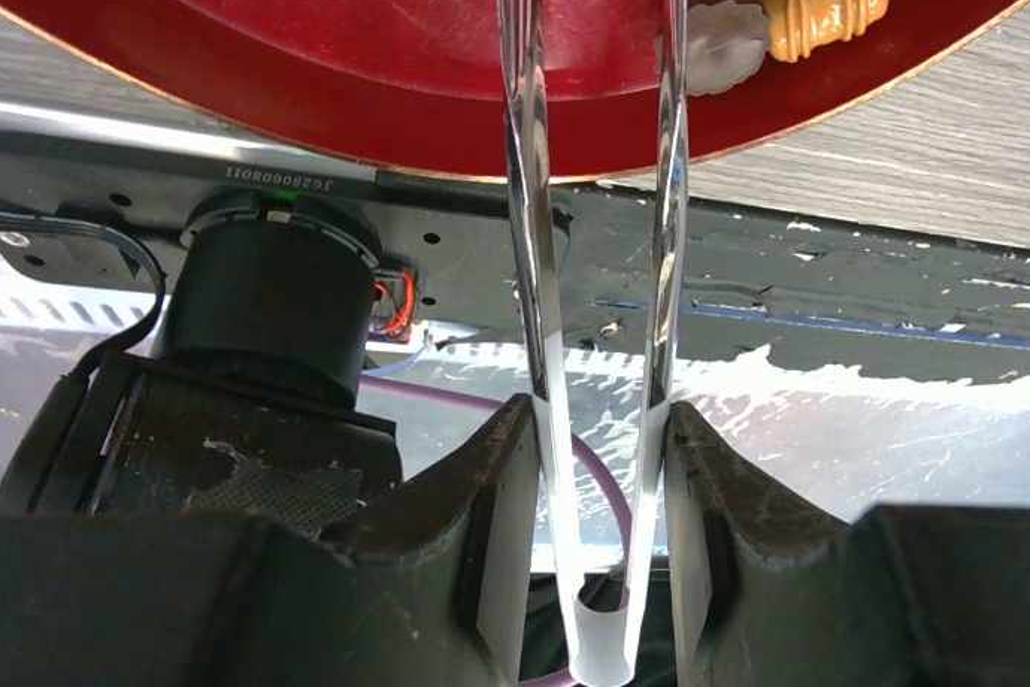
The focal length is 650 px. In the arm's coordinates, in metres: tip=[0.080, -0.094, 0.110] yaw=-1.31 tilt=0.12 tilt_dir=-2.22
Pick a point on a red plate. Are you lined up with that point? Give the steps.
Red plate: at (341, 58)
Going straight down, the gripper lands at: (579, 182)
Gap right in the picture ≈ -0.065 m
Gap up in the picture ≈ 0.027 m
Picture right, in the arm's axes = (cos(yaw), sin(yaw)) = (cos(-1.31), sin(-1.31)) = (0.258, -0.966)
Picture up, in the arm's axes = (-sin(yaw), cos(yaw)) = (0.966, 0.258)
Move = gap right × picture right + gap up × picture up = -0.065 × (0.258, -0.966) + 0.027 × (0.966, 0.258) = (0.009, 0.070) m
Target = tip + move = (0.080, -0.094) + (0.009, 0.070) = (0.089, -0.024) m
Distance to move = √(0.009² + 0.070²) = 0.071 m
Lined up (within 0.02 m)? 0.071 ≥ 0.02, so no
